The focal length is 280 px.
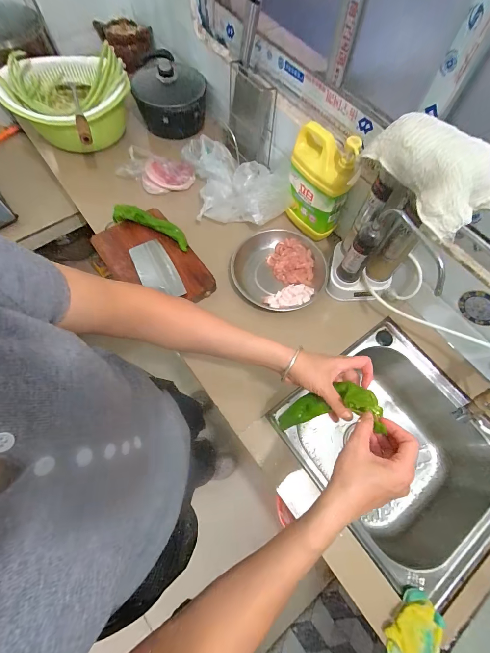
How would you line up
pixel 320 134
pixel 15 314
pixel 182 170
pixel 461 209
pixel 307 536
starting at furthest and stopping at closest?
pixel 182 170, pixel 320 134, pixel 461 209, pixel 307 536, pixel 15 314

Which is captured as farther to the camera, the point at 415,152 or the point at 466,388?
the point at 466,388

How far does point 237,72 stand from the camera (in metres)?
0.695

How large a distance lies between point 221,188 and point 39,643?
2.628ft

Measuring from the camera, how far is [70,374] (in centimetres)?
21.6

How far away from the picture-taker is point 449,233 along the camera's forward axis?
0.396 meters

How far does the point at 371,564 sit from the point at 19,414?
0.580m

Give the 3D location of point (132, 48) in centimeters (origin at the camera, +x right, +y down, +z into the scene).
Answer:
(-35.4, -89.2, 96.4)

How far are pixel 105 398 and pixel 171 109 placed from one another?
92.0cm

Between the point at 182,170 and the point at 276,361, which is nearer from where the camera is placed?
the point at 276,361

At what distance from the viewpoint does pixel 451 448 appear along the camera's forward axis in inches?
24.18

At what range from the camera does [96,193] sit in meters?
0.969

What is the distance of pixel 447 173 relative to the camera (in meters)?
0.377

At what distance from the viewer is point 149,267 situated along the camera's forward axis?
680 millimetres

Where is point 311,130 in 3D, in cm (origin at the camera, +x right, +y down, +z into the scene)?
(13.7, -38.7, 56.2)

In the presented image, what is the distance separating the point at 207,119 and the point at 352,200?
50.1cm

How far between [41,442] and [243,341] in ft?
0.828

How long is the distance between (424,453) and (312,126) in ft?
2.649

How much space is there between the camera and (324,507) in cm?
27.6

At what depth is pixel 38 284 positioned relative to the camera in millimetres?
260

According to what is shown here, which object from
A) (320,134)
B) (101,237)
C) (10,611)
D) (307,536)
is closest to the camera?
(10,611)

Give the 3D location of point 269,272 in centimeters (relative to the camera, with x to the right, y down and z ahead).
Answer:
(6.6, -13.1, 69.9)

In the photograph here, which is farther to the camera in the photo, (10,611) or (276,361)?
(276,361)
